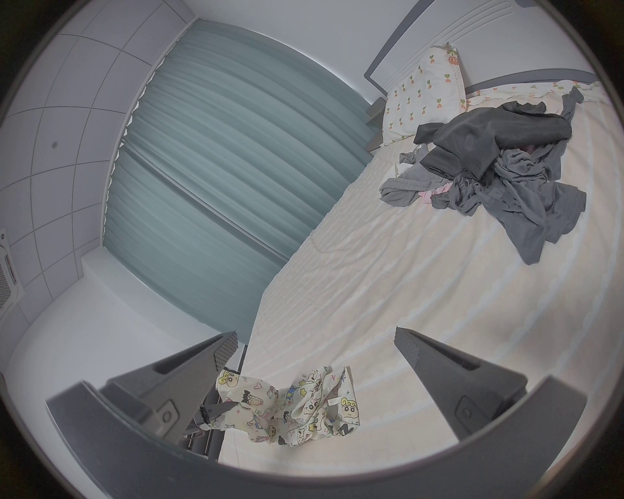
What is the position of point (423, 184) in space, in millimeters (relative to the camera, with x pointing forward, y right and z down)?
(414, 326, -192)

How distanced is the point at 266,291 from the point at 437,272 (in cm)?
145.9

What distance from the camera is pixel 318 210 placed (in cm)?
154.6

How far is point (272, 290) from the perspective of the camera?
4.452 ft

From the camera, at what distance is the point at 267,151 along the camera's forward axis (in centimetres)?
131.2

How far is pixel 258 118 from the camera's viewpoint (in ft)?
3.893

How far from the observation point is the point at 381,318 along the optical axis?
13.28 inches

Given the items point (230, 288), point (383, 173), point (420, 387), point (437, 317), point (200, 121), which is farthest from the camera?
point (230, 288)

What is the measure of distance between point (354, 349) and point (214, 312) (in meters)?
2.274

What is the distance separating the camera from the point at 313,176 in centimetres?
142.5

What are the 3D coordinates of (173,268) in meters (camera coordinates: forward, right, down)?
(1.720, -1.720, 0.221)

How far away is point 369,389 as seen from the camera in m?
0.251

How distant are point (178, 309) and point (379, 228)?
278.5cm

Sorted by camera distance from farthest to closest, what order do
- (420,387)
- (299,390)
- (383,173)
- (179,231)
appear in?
(179,231), (383,173), (299,390), (420,387)

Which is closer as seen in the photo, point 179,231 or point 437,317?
point 437,317

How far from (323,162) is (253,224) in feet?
2.849

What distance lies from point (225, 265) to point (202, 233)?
42.4 cm

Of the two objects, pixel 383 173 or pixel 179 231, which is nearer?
pixel 383 173

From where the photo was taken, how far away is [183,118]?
1087mm

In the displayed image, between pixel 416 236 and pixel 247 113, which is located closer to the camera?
pixel 416 236

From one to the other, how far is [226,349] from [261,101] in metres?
1.746

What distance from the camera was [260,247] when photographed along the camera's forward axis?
166.5 centimetres

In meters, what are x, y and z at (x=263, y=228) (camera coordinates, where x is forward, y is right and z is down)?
(1.594, -0.471, -0.210)
